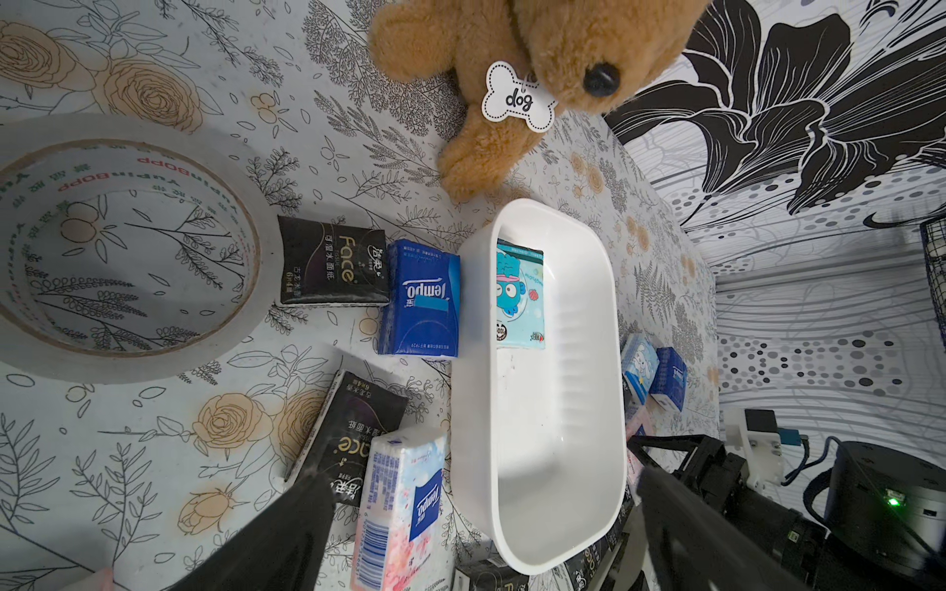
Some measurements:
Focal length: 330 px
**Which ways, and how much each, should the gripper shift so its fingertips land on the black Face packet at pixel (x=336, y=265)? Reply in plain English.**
Relative to the jaws and in their own frame, the black Face packet at pixel (x=336, y=265) is 0.084 metres left, 0.015 metres up and 0.122 metres forward.

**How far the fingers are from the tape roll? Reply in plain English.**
From the end effector fingertips to the tape roll it is 0.192 metres.

